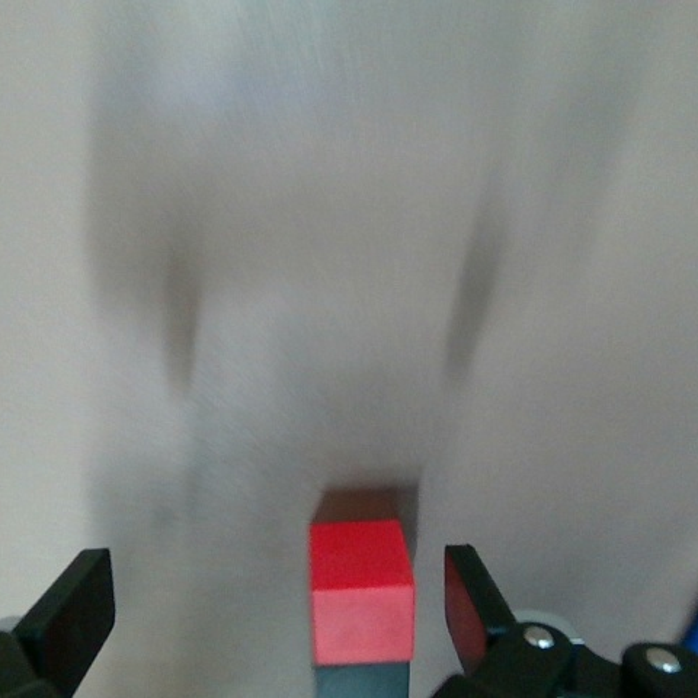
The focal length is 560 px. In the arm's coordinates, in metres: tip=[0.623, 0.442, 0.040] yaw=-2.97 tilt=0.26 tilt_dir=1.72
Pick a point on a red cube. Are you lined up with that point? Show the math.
Red cube: pixel (358, 610)
Spot straight below the gripper: (286, 464)
Gap right in the image ≈ 0.023 m
Gap up in the image ≈ -0.023 m
Image right, in the arm's axes = (cos(yaw), sin(yaw)) = (cos(-2.97), sin(-2.97)) = (-0.985, -0.171)
Image up, in the arm's axes = (-sin(yaw), cos(yaw)) = (0.171, -0.985)
Move = gap right × image right + gap up × image up = 0.023 × (-0.985, -0.171) + (-0.023) × (0.171, -0.985) = (-0.027, 0.019) m
Goal = tip + move = (0.623, 0.442) + (-0.027, 0.019) = (0.596, 0.461) m
Length of the move = √((-0.027)² + 0.019²) = 0.033 m
Lined up (within 0.02 m)? 0.033 ≥ 0.02, so no
